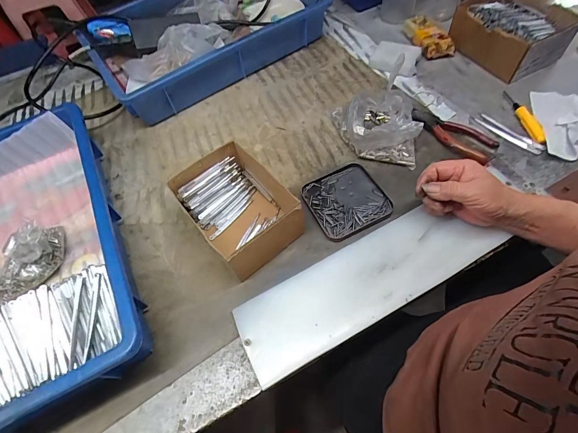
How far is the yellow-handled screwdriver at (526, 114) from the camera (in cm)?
46.6
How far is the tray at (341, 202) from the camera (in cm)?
44.3
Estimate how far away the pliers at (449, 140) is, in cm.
46.6
